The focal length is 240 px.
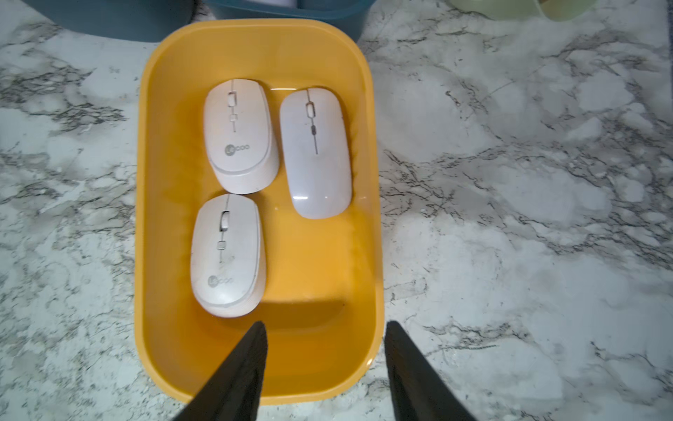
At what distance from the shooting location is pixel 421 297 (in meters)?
0.221

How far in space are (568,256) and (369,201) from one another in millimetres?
217

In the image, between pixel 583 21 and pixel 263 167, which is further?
pixel 583 21

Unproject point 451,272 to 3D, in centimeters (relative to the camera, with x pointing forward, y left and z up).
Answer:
(22.3, -11.7, -6.0)

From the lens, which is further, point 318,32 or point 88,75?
point 88,75

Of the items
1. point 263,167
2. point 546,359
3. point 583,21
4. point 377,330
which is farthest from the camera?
point 583,21

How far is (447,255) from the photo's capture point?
8.84 inches

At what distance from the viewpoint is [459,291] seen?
0.222 m

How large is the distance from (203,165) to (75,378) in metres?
0.209

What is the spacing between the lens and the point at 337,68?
19.1 cm

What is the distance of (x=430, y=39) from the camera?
241 mm

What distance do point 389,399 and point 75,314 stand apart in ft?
0.961

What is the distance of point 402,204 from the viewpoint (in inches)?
8.95

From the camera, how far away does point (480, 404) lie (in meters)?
0.215

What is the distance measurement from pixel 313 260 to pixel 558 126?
0.275m

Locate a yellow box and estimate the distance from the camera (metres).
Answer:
(255, 35), 0.171 metres

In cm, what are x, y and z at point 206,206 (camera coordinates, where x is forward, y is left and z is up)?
(20.7, 10.7, -0.1)

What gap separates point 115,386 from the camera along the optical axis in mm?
209
